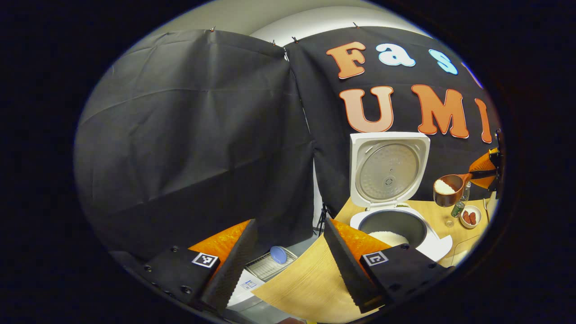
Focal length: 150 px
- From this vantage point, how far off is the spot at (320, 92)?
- approx. 91.9 cm
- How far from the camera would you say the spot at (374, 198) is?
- approx. 38.1 cm
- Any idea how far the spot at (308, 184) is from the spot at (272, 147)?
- approx. 48.7 cm
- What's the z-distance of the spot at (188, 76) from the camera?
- approx. 39.0 cm
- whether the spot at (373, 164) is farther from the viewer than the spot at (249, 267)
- no
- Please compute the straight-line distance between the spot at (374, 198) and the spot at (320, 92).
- approx. 89.7 cm
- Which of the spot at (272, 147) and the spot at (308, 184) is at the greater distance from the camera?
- the spot at (308, 184)
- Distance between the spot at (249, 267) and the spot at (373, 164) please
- approx. 127.3 cm
